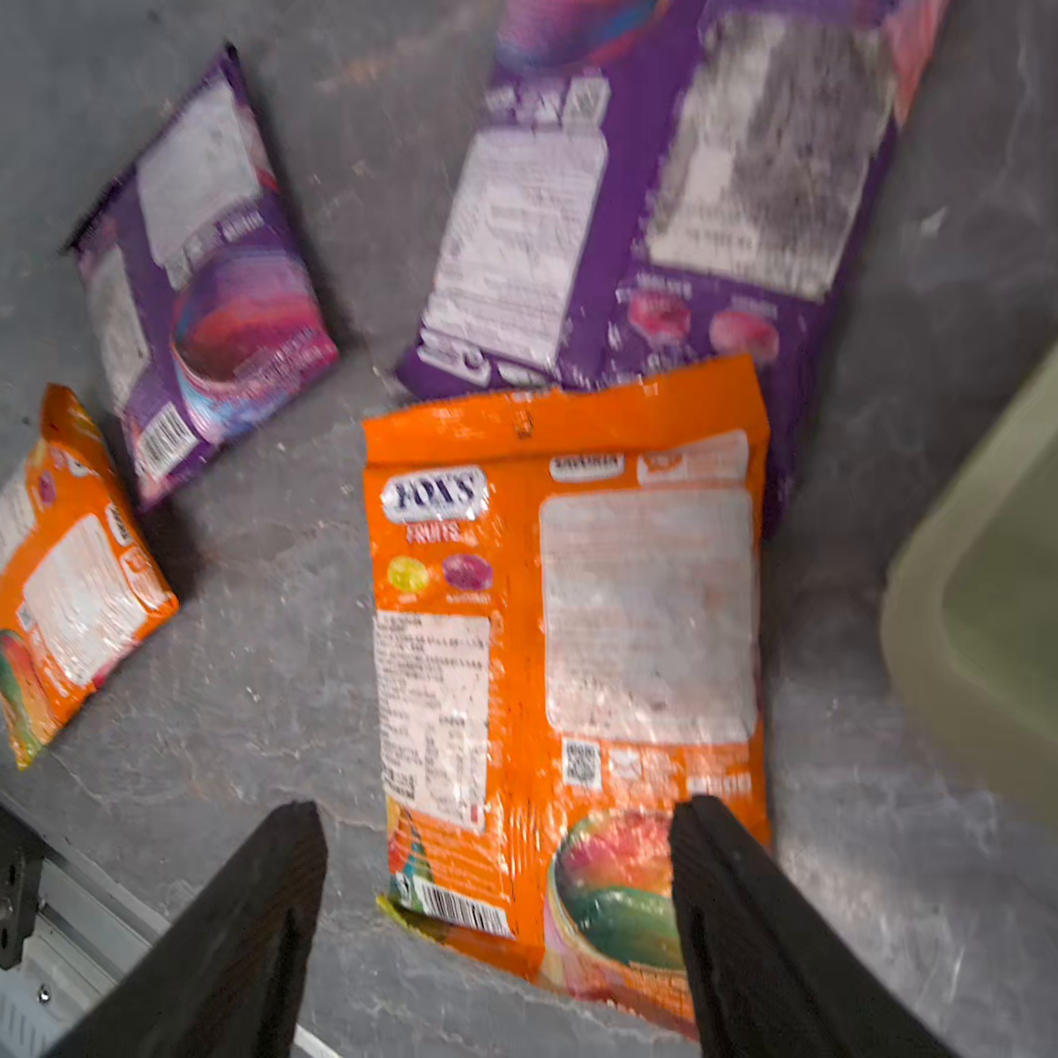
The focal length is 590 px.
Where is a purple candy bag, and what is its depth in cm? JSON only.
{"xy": [200, 295], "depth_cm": 25.0}
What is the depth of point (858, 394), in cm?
16.6
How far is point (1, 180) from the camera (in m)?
0.382
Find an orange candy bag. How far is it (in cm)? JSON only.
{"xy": [564, 516], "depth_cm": 17.9}
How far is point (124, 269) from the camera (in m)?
0.273
